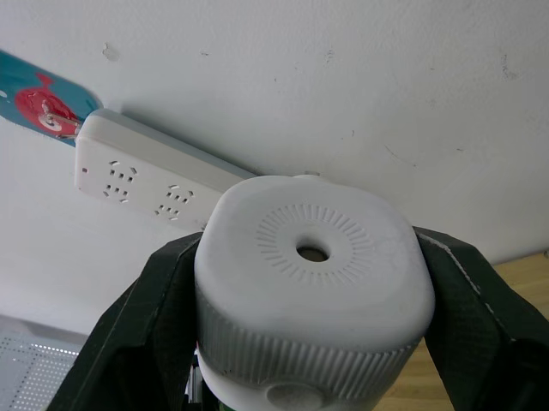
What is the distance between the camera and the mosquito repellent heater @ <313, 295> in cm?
6.9 centimeters

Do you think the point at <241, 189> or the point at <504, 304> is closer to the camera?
the point at <504, 304>

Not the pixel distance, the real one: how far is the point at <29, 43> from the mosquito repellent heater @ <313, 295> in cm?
23.2 centimeters

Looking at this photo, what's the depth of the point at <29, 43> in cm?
19.9 centimeters

